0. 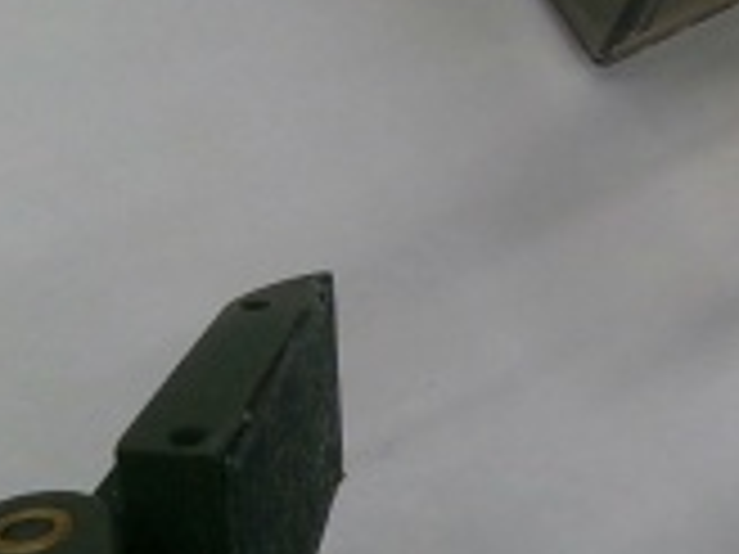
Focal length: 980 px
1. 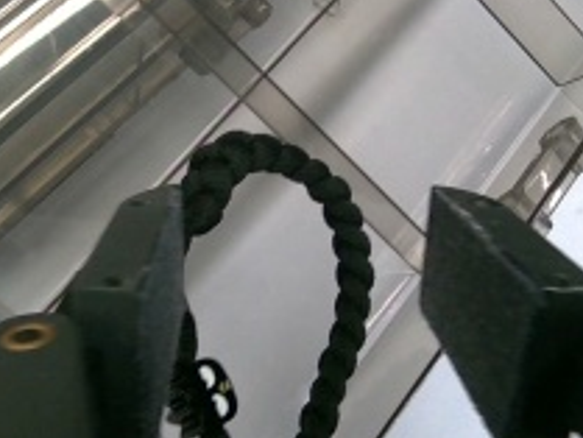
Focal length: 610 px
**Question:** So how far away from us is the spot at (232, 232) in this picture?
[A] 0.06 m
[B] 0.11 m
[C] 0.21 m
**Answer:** [C] 0.21 m

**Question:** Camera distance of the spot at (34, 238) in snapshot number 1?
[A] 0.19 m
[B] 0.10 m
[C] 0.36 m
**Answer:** [A] 0.19 m

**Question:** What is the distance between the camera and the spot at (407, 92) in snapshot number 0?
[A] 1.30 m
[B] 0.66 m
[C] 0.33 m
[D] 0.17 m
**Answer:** [D] 0.17 m

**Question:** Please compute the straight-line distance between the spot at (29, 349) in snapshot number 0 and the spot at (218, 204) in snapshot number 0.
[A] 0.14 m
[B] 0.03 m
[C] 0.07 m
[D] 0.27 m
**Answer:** [B] 0.03 m

